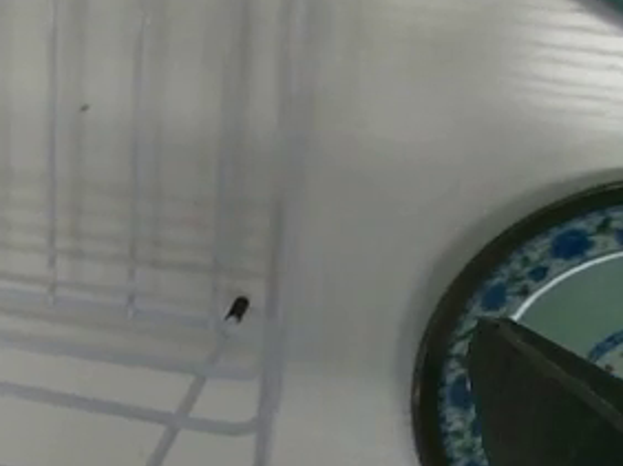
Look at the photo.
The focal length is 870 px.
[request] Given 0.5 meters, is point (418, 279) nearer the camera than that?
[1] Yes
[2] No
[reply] 1
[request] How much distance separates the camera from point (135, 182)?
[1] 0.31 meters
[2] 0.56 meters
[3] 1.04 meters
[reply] 1
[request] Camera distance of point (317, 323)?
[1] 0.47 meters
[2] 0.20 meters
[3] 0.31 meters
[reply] 3
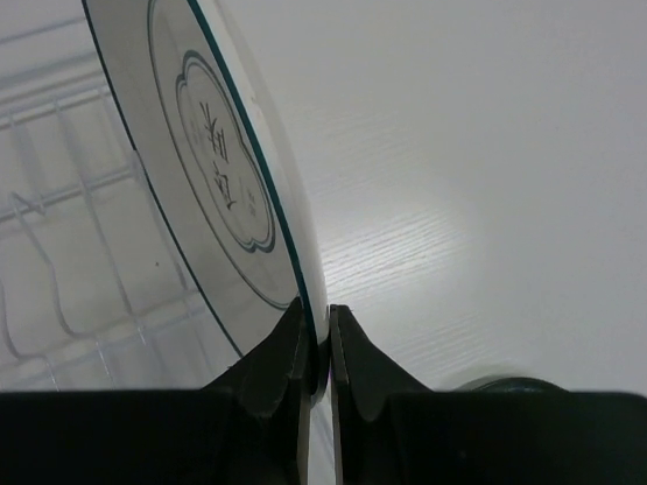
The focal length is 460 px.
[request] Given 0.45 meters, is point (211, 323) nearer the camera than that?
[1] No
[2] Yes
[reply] 2
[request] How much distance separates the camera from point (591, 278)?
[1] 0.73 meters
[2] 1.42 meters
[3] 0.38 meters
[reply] 3
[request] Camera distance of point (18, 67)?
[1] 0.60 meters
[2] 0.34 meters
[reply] 2
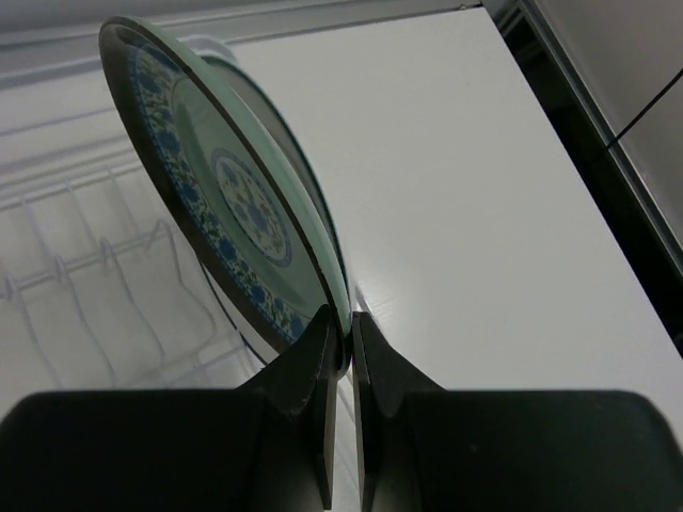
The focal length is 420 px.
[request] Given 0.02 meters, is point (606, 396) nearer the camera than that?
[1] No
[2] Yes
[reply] 1
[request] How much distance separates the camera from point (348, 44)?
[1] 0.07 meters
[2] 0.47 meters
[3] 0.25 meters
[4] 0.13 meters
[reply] 2
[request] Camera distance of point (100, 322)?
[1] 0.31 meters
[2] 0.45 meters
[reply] 1
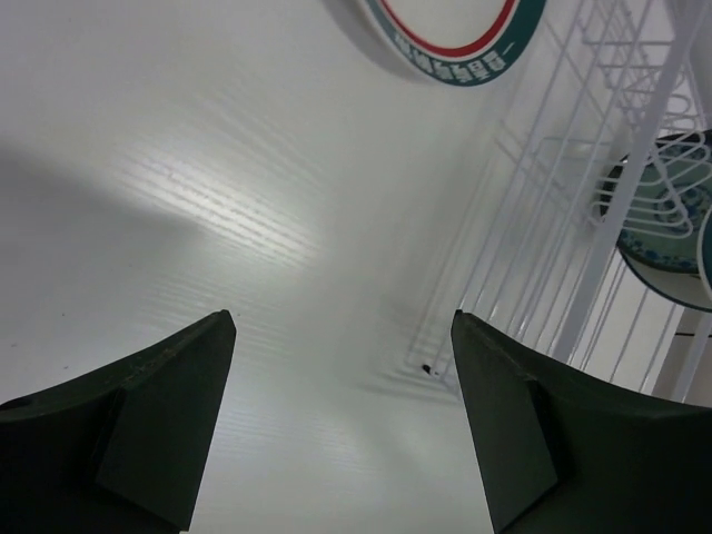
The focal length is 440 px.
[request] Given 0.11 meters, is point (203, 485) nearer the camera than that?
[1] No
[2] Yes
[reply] 1
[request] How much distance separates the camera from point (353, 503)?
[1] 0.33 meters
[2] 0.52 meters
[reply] 1
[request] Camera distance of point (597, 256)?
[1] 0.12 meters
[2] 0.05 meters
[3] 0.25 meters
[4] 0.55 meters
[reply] 3
